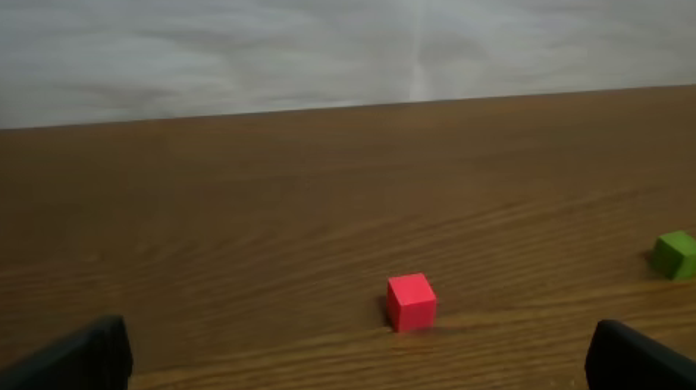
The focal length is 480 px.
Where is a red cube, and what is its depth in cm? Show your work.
Location: (410, 302)
Edge pixels: (407, 276), (415, 328)
Size in the image = √((415 - 407)² + (328 - 276)²) = 53 px
Real size ≈ 3.5 cm
Distance from the camera = focal length · real size / size in the image = 480 · 3.5 / 53 = 31.7 cm
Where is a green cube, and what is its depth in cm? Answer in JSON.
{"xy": [680, 254], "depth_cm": 36.6}
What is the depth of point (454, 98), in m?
0.69
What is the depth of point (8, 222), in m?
0.41
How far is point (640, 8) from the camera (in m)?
0.69
